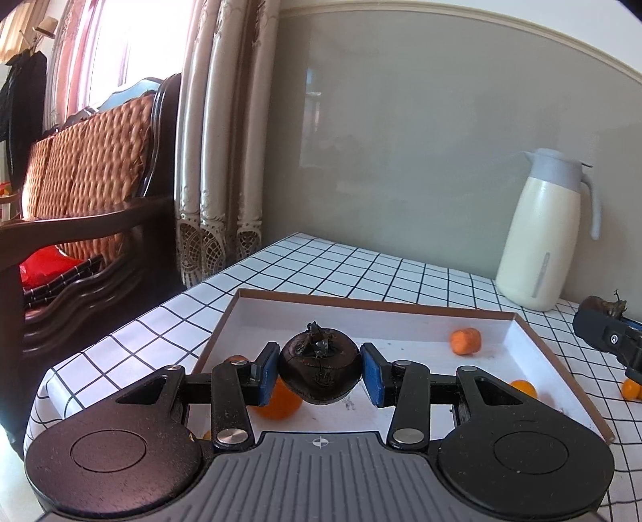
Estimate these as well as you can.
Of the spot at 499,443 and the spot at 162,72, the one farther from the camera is the spot at 162,72.
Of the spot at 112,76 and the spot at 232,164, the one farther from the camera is the spot at 112,76.
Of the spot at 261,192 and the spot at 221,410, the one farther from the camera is the spot at 261,192.
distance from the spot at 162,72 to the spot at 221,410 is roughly 121.8 cm
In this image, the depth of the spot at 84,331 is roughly 48.7 cm.
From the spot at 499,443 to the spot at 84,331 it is 70.3 cm.
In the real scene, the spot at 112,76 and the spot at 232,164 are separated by 109.4 cm, point to point.
